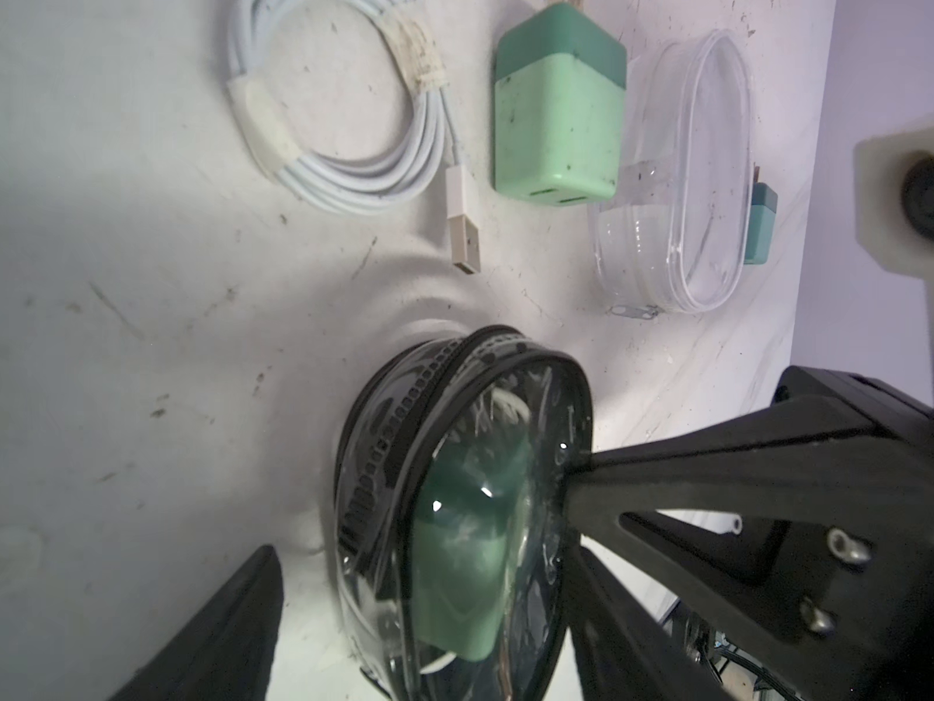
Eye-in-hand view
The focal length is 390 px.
Query: Where is the loose mint-green charger relative to my fingertips, in my own frame in cm? Roughly is fine.
Result: 4 to the right, then 9 up, then 7 forward
